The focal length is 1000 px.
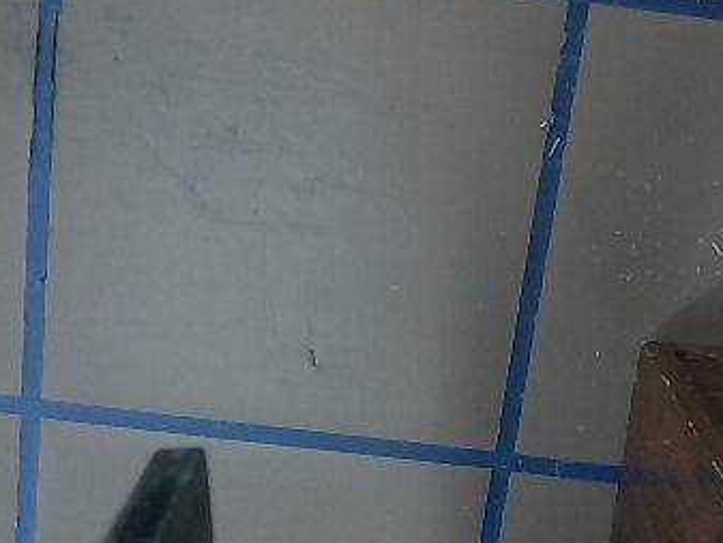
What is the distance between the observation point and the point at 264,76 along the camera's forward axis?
1.527ft

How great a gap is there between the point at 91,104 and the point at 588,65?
23.2 cm

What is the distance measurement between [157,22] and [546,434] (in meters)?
0.275

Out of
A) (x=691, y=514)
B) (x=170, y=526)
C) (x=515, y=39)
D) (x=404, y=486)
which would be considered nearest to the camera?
(x=170, y=526)

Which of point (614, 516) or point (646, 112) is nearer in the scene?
point (646, 112)

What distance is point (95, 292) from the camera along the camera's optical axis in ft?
1.643

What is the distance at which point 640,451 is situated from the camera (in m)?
0.473

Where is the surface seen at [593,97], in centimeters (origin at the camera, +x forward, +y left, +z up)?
(45.8, -10.8, 8.1)

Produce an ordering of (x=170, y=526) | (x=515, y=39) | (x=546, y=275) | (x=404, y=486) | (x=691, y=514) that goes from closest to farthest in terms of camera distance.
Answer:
(x=170, y=526), (x=691, y=514), (x=515, y=39), (x=546, y=275), (x=404, y=486)

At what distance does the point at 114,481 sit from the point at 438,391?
0.172 meters

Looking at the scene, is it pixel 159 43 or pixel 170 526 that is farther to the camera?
pixel 159 43

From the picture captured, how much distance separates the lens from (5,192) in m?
0.489

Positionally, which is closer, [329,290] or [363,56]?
[363,56]

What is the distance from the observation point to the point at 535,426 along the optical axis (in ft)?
1.660

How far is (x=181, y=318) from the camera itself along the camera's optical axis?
19.76 inches

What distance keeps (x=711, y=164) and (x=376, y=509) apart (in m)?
0.242

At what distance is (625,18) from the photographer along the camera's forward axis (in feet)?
1.467

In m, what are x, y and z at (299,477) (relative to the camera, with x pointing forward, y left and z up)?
(0.522, 0.031, -0.104)

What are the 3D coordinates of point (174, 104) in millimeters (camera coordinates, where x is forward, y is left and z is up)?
(472, 87, 78)

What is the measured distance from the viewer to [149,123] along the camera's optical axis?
47.5 centimetres

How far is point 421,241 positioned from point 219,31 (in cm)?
13.6

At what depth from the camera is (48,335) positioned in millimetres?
509

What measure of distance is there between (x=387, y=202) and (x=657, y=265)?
0.441ft
